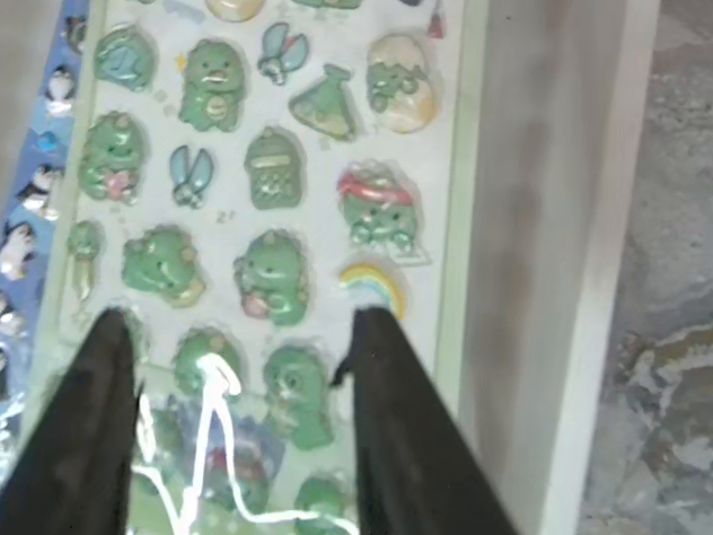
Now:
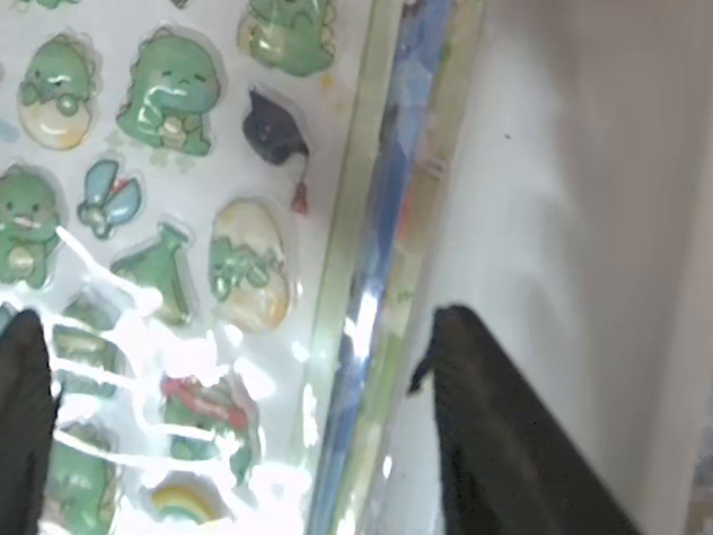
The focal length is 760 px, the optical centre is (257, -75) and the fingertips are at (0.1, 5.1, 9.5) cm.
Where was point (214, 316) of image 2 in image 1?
[376, 127]
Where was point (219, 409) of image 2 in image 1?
[387, 193]
